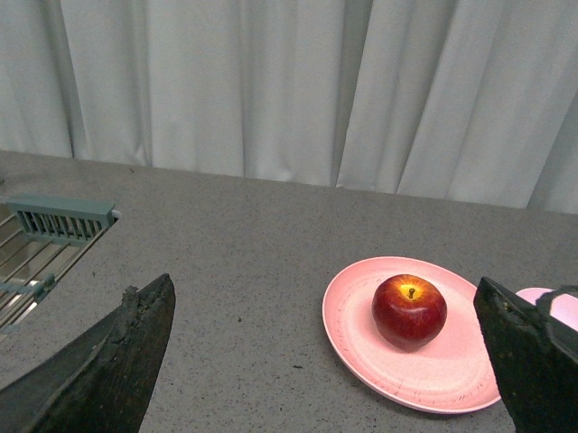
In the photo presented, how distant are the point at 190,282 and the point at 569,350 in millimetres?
484

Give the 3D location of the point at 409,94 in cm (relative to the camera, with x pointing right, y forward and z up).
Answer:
(21.9, 65.0, 23.2)

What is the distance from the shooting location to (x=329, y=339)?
17.09 inches

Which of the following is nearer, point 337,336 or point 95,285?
point 337,336

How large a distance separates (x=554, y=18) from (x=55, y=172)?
970mm

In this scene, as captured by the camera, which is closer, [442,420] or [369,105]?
[442,420]

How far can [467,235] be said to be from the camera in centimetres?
64.2

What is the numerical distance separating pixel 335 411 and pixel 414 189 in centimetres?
50.4

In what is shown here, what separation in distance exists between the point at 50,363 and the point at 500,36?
723 mm

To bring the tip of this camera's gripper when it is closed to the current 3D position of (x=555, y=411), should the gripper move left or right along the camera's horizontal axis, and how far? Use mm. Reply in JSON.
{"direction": "right", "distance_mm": 44}

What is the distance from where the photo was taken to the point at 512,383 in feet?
0.28

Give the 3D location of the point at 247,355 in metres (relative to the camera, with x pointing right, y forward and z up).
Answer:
(-0.047, 0.411, -0.153)

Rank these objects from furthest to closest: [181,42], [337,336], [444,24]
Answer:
[181,42]
[444,24]
[337,336]

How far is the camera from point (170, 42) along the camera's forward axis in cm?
66.0

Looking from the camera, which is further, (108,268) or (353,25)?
(353,25)

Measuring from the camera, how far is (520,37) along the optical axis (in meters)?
0.58

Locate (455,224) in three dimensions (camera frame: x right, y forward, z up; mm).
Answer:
(312, 672, -4)

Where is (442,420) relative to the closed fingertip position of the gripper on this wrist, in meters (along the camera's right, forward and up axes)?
(0.143, 0.254, -0.180)

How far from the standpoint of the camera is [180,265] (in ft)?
1.77

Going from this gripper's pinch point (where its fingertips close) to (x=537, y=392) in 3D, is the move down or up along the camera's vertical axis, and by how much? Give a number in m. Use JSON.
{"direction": "down", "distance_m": 0.019}

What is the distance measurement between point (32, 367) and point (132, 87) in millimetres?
561

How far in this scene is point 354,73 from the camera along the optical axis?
0.65 metres

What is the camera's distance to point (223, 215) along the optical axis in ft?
2.18

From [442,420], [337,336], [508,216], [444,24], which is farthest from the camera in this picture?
[508,216]

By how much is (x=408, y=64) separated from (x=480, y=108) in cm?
15.5

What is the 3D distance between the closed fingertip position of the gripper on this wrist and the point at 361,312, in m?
0.39

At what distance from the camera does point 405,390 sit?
0.38 meters
